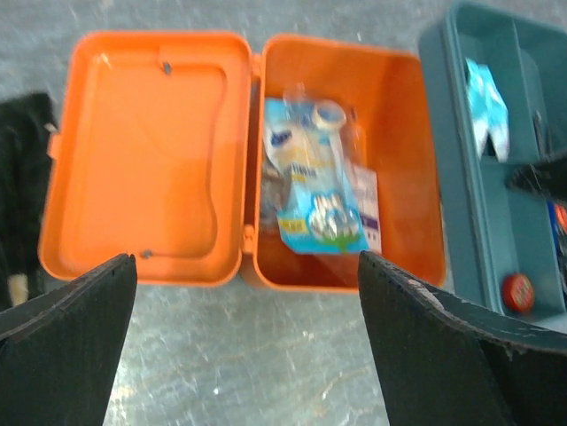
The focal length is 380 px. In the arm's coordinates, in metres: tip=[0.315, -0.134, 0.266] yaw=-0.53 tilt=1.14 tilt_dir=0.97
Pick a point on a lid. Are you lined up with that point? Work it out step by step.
Lid: pixel (149, 148)
Spot straight below the gripper: (217, 286)
Error right in the image ~ -0.059 m
Error up in the image ~ 0.120 m
Image right, in the arm's axes = (cos(yaw), sin(yaw)) = (cos(-0.53), sin(-0.53)) = (0.863, -0.506)
Image up, in the arm's axes = (-sin(yaw), cos(yaw)) = (0.506, 0.863)
Move = error right * image right + error up * image up = -0.059 * (0.863, -0.506) + 0.120 * (0.506, 0.863) = (0.010, 0.133) m
Target = tip + move = (0.315, -0.134) + (0.010, 0.133) = (0.325, -0.001) m
Length of the move = sqrt(0.010**2 + 0.133**2) = 0.133 m
Lined up (within 0.02 m)? 0.133 >= 0.02, so no
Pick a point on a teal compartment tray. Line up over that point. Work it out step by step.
Teal compartment tray: pixel (499, 228)
Spot straight below the gripper: (217, 286)
Error right in the image ~ 0.198 m
Error up in the image ~ 0.037 m
Image right, in the arm's axes = (cos(yaw), sin(yaw)) = (cos(-0.53), sin(-0.53)) = (0.863, -0.506)
Image up, in the arm's axes = (-sin(yaw), cos(yaw)) = (0.506, 0.863)
Move = error right * image right + error up * image up = 0.198 * (0.863, -0.506) + 0.037 * (0.506, 0.863) = (0.190, -0.068) m
Target = tip + move = (0.315, -0.134) + (0.190, -0.068) = (0.505, -0.202) m
Length of the move = sqrt(0.190**2 + (-0.068)**2) = 0.202 m
Lined up before moving (within 0.02 m)? 0.202 >= 0.02, so no
